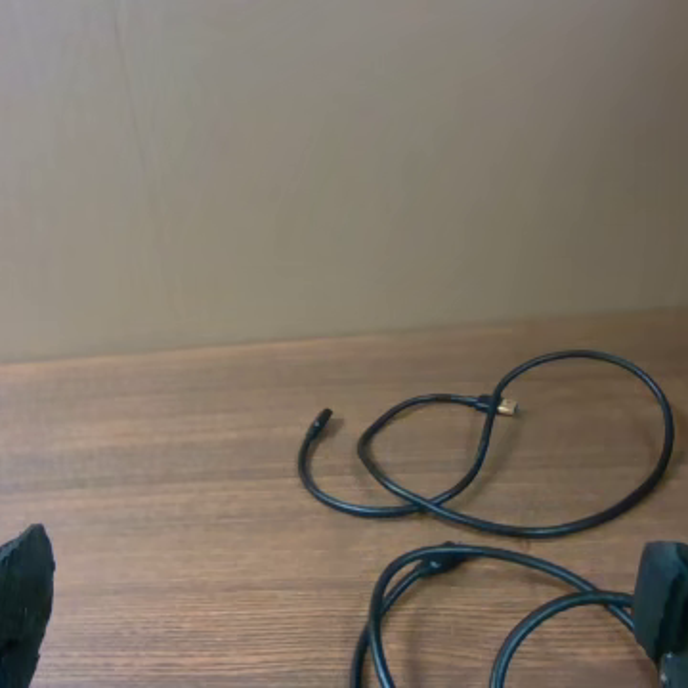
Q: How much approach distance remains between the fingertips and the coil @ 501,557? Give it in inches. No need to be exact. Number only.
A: 7
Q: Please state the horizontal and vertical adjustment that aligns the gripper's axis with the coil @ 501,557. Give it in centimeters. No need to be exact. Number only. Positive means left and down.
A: (-8, 18)
